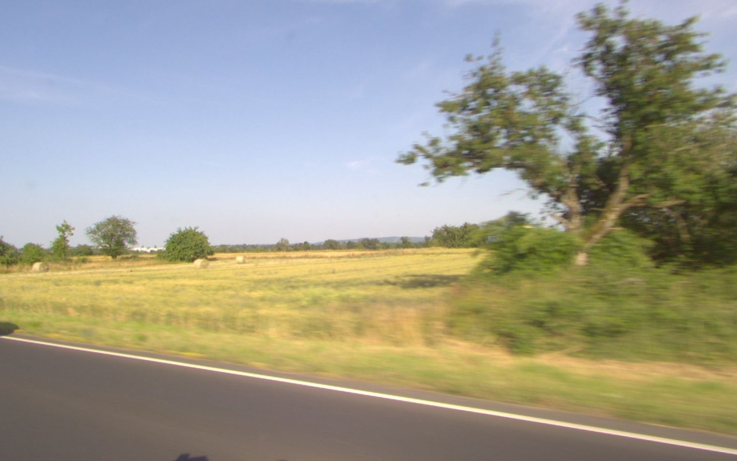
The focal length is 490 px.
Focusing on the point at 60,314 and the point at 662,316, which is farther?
the point at 60,314

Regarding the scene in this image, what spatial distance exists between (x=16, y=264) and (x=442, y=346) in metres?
74.5

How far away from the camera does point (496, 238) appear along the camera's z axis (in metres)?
15.8

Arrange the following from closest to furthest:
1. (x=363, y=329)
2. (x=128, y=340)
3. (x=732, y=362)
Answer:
(x=732, y=362), (x=128, y=340), (x=363, y=329)

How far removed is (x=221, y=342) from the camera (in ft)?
29.3

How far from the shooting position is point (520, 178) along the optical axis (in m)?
14.5

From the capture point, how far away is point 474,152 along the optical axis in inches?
605

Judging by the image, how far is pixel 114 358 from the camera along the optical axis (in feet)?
24.2

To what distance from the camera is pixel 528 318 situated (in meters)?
9.17

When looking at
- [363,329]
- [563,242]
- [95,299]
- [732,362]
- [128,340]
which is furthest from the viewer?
[95,299]

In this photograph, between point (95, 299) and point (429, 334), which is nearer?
point (429, 334)

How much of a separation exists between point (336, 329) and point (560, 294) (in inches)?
187

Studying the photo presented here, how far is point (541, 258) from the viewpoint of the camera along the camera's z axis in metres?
15.6

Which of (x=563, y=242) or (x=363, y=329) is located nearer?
(x=363, y=329)

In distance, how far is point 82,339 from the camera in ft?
29.3

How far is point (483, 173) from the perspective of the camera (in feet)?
51.2

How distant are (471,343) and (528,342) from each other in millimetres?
1101

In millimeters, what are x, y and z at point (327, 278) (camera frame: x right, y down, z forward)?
(-2539, 2854, 30341)

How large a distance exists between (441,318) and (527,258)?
6010 mm

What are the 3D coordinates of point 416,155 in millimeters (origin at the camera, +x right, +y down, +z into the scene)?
(1537, -2335, 16398)

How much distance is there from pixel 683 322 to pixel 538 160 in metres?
7.33

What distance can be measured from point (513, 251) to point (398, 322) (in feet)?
22.2

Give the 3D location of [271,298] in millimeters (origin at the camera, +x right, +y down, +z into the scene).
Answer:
(-3615, 2430, 18076)
